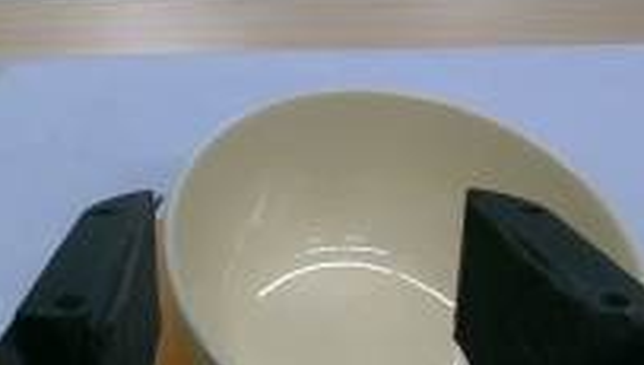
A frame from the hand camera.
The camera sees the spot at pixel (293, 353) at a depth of 0.210 meters.
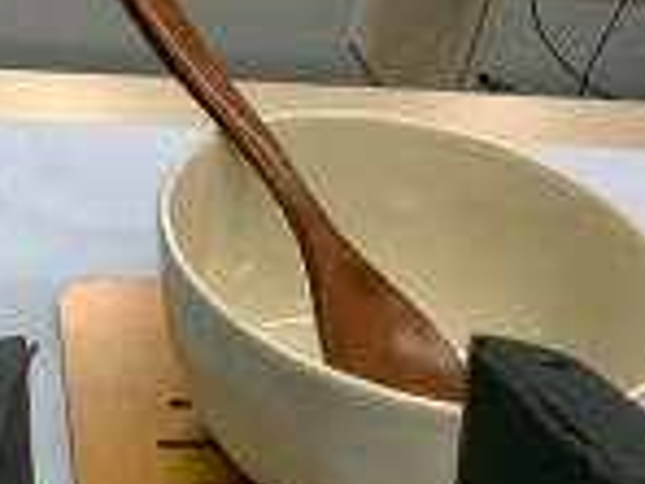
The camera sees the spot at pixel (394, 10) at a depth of 2.146 meters.
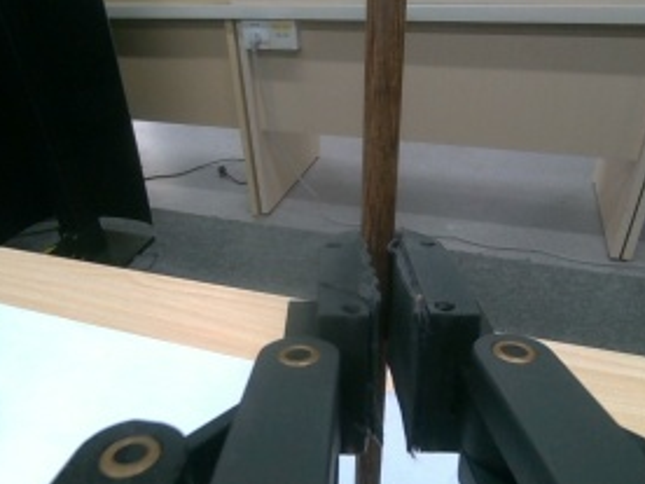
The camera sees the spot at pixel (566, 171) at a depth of 2.081 meters.
